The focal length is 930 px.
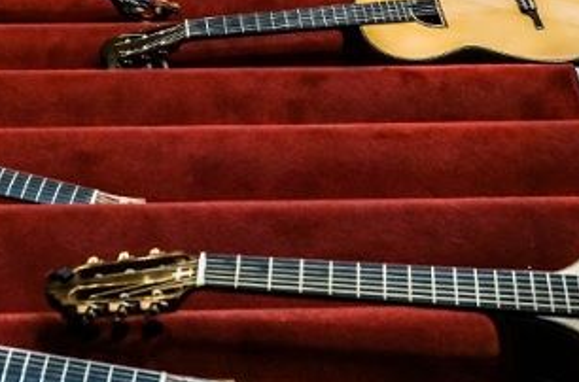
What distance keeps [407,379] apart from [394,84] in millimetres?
788

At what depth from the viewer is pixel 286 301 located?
1.39 metres

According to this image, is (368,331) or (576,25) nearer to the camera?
(368,331)

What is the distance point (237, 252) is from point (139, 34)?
79cm

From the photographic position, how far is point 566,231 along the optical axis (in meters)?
1.42

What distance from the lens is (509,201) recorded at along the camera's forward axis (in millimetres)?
1446

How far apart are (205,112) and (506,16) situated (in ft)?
2.28

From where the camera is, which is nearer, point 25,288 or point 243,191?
point 25,288

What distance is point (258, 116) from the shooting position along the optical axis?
5.97ft

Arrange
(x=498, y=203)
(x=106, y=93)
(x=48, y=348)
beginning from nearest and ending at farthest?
(x=48, y=348), (x=498, y=203), (x=106, y=93)

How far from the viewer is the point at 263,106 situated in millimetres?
1830

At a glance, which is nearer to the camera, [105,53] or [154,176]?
[154,176]

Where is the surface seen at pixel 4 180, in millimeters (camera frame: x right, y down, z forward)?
(-453, -15, 1449)

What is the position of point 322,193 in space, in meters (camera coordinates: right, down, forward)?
(0.06, 0.00, 1.60)

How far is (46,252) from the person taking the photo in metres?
1.36

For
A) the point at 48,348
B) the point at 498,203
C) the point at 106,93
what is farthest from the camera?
the point at 106,93

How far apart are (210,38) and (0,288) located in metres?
0.84

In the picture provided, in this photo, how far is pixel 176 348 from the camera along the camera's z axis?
47.5 inches

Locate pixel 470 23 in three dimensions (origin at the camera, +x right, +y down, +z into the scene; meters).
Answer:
(0.38, -0.36, 2.00)

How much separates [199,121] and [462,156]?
0.51 metres

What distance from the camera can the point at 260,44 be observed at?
2.11 metres

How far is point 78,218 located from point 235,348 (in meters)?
0.34

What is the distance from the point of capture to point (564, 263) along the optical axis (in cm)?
140
